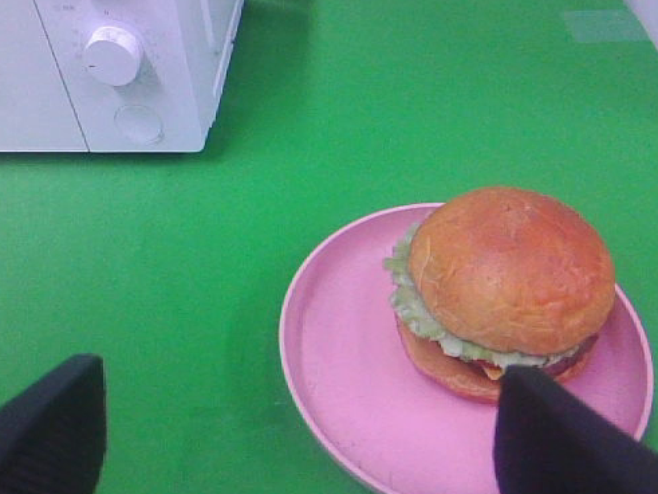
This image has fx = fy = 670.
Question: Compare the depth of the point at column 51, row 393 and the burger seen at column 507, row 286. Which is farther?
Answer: the burger seen at column 507, row 286

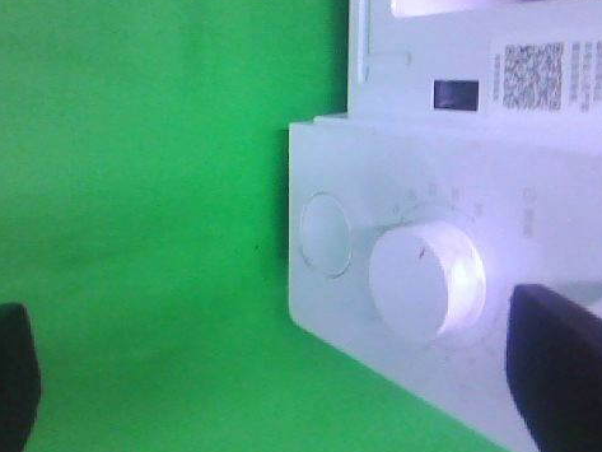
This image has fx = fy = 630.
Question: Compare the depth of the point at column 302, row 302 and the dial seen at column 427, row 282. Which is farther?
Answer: the point at column 302, row 302

